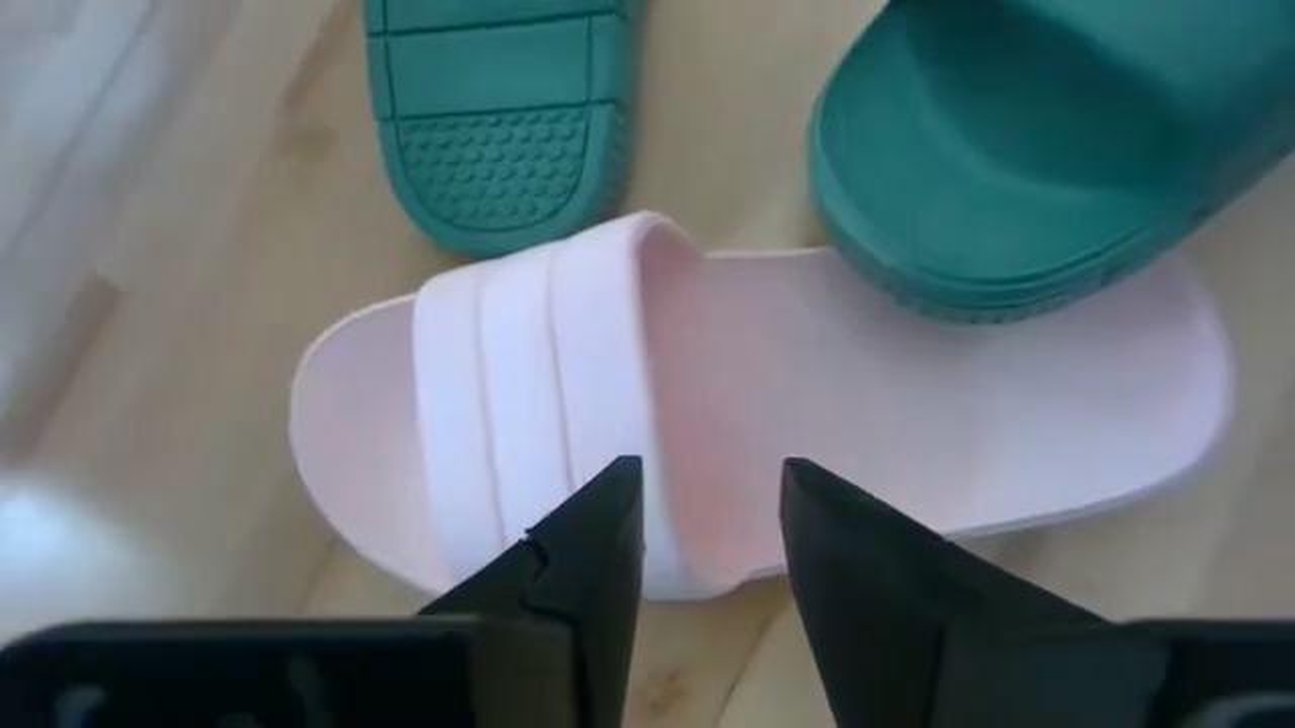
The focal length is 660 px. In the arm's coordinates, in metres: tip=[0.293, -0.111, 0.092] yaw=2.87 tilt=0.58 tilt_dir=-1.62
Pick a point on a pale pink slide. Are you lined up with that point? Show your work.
Pale pink slide: at (749, 407)
Spot straight below the gripper: (733, 498)
Error right in the image ≈ 0.006 m
Error up in the image ≈ 0.026 m
Image right, in the arm's axes = (cos(yaw), sin(yaw)) = (cos(2.87), sin(2.87)) = (-0.963, 0.268)
Image up, in the arm's axes = (-sin(yaw), cos(yaw)) = (-0.268, -0.963)
Move = error right * image right + error up * image up = 0.006 * (-0.963, 0.268) + 0.026 * (-0.268, -0.963) = (-0.013, -0.023) m
Target = tip + move = (0.293, -0.111) + (-0.013, -0.023) = (0.280, -0.134) m
Distance to move = sqrt((-0.013)^2 + (-0.023)^2) = 0.026 m
Lined up (within 0.02 m)? 0.026 >= 0.02, so no
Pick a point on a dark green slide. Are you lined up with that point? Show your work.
Dark green slide: at (1053, 142)
Spot straight below the gripper: (733, 498)
Error right in the image ≈ 0.085 m
Error up in the image ≈ 0.087 m
Image right, in the arm's axes = (cos(yaw), sin(yaw)) = (cos(2.87), sin(2.87)) = (-0.963, 0.268)
Image up, in the arm's axes = (-sin(yaw), cos(yaw)) = (-0.268, -0.963)
Move = error right * image right + error up * image up = 0.085 * (-0.963, 0.268) + 0.087 * (-0.268, -0.963) = (-0.105, -0.061) m
Target = tip + move = (0.293, -0.111) + (-0.105, -0.061) = (0.188, -0.172) m
Distance to move = sqrt((-0.105)^2 + (-0.061)^2) = 0.121 m
Lined up (within 0.02 m)? 0.121 >= 0.02, so no
